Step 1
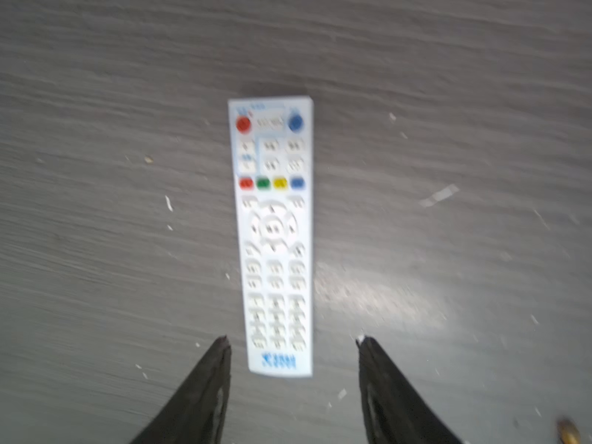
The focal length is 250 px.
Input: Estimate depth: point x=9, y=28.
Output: 152 mm
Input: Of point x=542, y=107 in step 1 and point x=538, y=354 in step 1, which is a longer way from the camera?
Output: point x=538, y=354 in step 1
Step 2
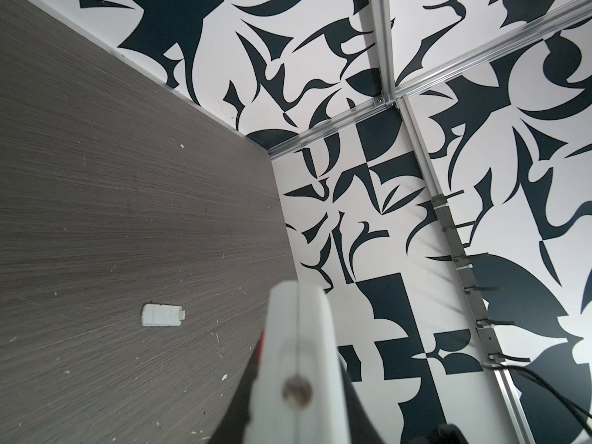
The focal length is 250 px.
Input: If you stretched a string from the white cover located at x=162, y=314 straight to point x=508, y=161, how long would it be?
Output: 838 mm
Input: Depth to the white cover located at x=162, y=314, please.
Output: 341 mm
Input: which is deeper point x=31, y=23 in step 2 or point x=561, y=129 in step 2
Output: point x=561, y=129 in step 2
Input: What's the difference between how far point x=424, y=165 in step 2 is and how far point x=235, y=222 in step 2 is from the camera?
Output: 139 mm
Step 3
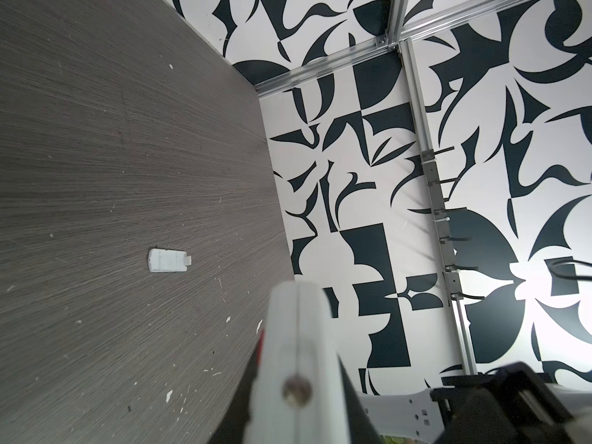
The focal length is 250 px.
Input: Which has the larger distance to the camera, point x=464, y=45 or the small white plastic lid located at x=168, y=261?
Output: point x=464, y=45
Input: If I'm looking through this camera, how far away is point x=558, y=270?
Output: 669 mm
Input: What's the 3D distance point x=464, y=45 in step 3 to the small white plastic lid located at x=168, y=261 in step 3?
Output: 867 mm
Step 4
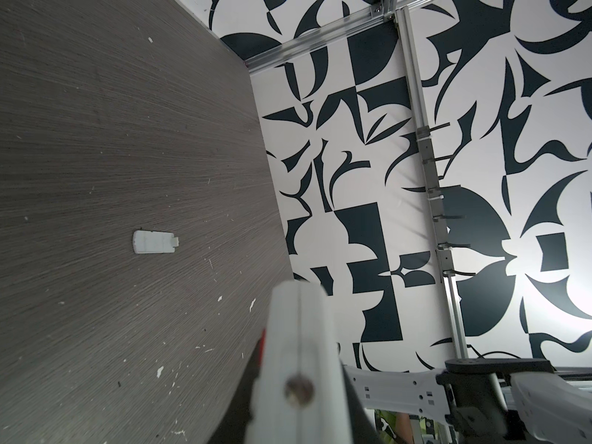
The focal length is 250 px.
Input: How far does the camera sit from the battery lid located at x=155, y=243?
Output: 309 mm
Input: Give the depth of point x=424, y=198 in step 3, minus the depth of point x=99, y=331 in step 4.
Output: 492 mm
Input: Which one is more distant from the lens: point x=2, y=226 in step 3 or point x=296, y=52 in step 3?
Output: point x=296, y=52 in step 3
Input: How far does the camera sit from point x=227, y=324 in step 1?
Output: 210 mm
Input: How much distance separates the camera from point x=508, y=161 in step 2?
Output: 647 mm
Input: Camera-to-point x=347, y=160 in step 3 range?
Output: 768 mm
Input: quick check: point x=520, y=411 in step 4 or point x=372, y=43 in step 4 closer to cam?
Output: point x=520, y=411 in step 4
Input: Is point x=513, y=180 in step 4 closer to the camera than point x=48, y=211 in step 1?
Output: no
